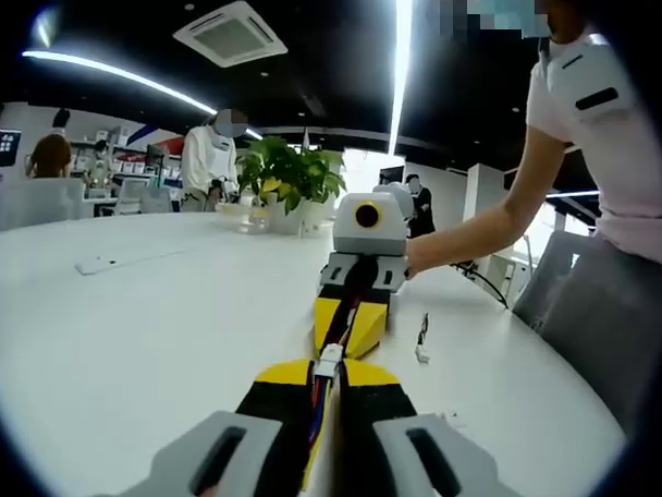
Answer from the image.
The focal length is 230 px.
Please compare the surface at (x=366, y=99) and the surface at (x=269, y=217) and say which is nearer to the camera. The surface at (x=269, y=217).
From this vantage point, how far off is the surface at (x=400, y=322)? Approximately 0.7 ft.
how far away is the surface at (x=515, y=161) from the camera in this shot Approximately 11.9 ft.
From the camera's viewpoint, is the surface at (x=451, y=94) closer in than the surface at (x=365, y=148)? Yes.
What distance is the surface at (x=352, y=73) from the camera at? Approximately 8.7 ft.
